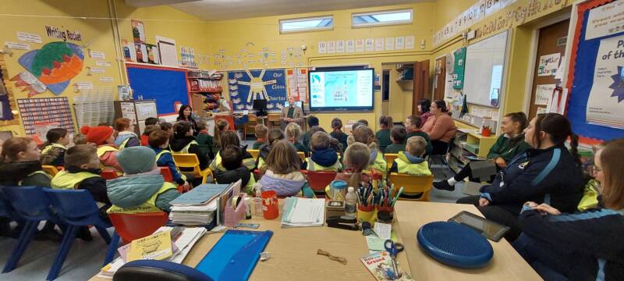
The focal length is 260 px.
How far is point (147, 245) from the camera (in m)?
1.048
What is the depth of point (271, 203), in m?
1.354
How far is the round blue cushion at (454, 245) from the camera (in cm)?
106.2
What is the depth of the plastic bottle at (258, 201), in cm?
139.4
